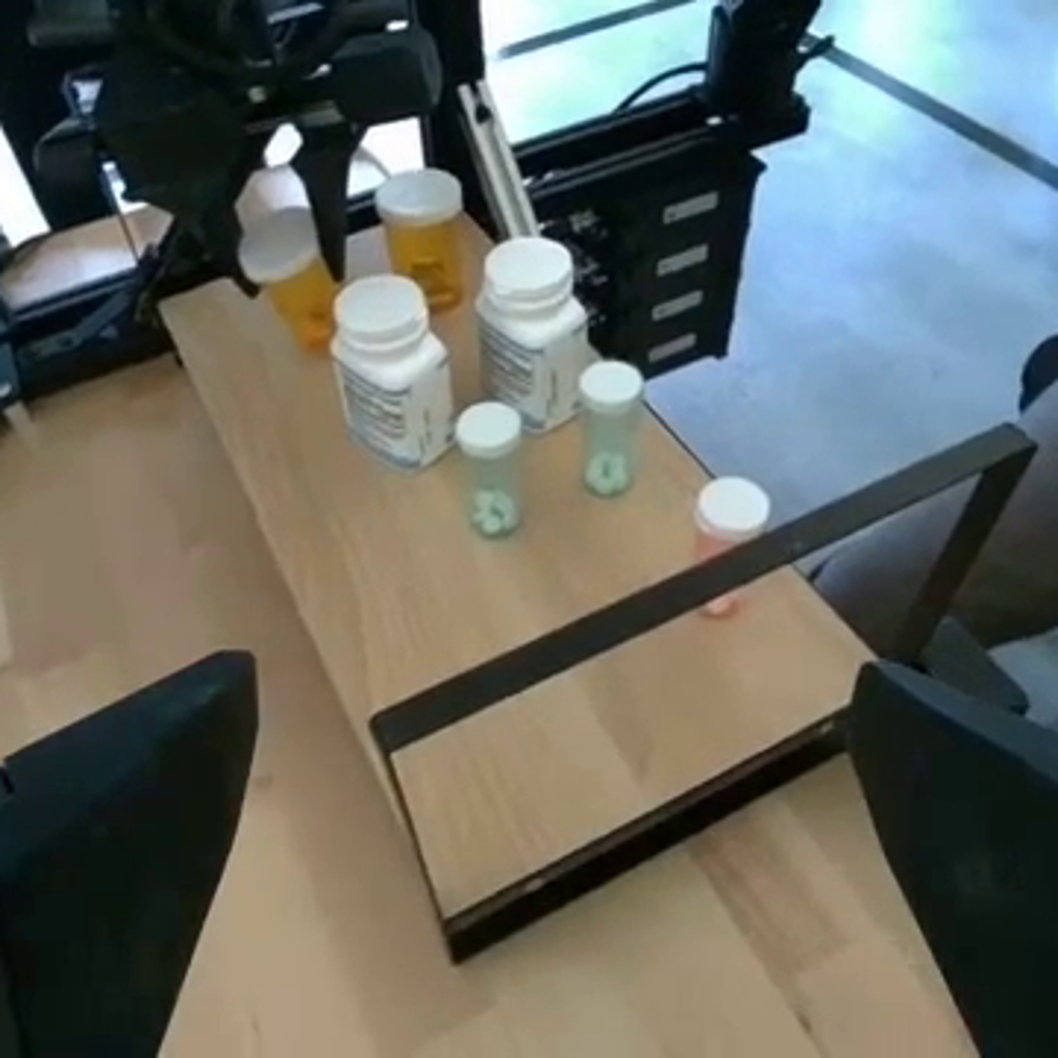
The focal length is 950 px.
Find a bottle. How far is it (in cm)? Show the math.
Pixel: (386, 348)
Opposite edges: (383, 278), (402, 469)
Apparent size = √((402 - 383)² + (469 - 278)²) = 192 px
Actual size ≈ 8.9 cm
Distance from the camera = focal length × actual size / apparent size = 950 × 8.9 / 192 = 44.0 cm
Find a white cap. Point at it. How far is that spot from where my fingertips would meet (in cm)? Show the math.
Where the fingertips would meet: at (557, 705), depth ≈ 11.0 cm
White cap: at (733, 501), depth ≈ 35.4 cm
Forward = object depth - fingertip depth = 35.4 - 11.0 = 24.4 cm
Right of the fingertips ≈ 8.8 cm
Down from the fingertips ≈ -3.3 cm
Total distance = √(forward² + right² + down²) = √(24.4² + 8.8² + (-3.3)²) = 26.1 cm
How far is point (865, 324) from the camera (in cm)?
175.1
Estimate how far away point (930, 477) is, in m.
0.259
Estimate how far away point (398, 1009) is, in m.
0.350
